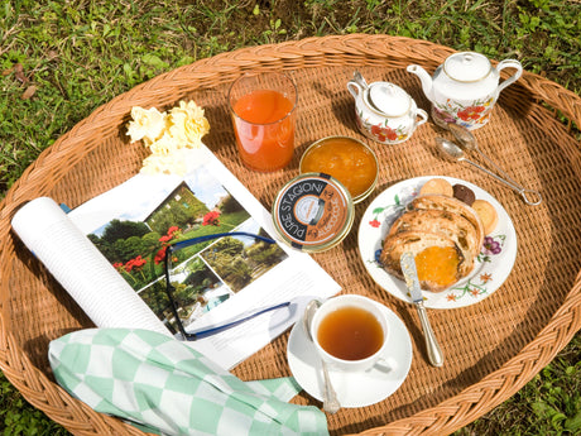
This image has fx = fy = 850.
What distance is there between the butter knife at [421, 308] and the tea saucer at [359, 381]? Reply in plain English.

distance from the butter knife at [421, 308] to the tea saucer at [359, 381] is roughly 0.114 metres

What's the distance between the open magazine at [197, 273] and the white plate at [467, 284]? Reply in plain English.

A straight line from the open magazine at [197, 273] to the white plate at [467, 284] would be 0.339 metres long.

What's the minimum gripper opening that fits around the open magazine? Reply in plain English.

Edge to edge, the open magazine spans 0.240 metres.

For my lab report, what is the width of the tea saucer? Reply in plain English.

The estimated width of the tea saucer is 0.138 metres.

